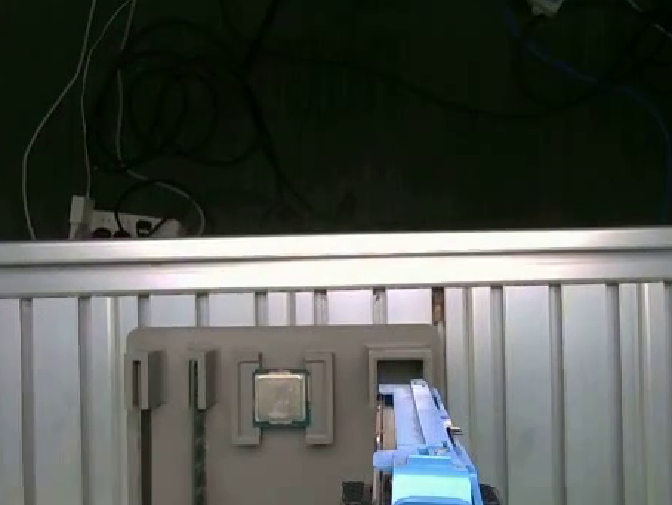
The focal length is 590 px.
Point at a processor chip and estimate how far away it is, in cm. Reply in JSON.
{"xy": [281, 391], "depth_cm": 37.4}
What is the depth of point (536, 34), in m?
1.25
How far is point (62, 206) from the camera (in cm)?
123.2
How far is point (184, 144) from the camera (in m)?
1.23
